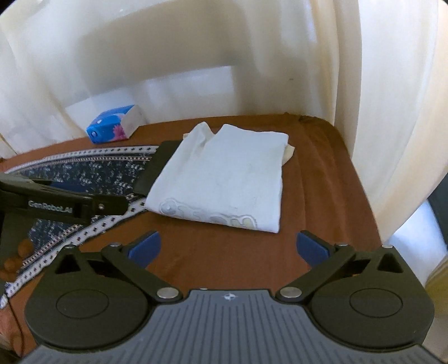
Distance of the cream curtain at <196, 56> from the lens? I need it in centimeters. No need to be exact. Approximately 39 centimeters.
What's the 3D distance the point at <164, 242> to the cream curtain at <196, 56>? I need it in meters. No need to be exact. I get 0.37 meters.
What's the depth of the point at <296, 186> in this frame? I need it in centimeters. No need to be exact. Around 30 centimeters.
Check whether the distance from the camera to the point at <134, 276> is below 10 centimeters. Yes.
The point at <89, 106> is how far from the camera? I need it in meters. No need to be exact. Close to 0.49 meters.
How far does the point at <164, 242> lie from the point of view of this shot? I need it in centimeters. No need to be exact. It's about 27 centimeters away.
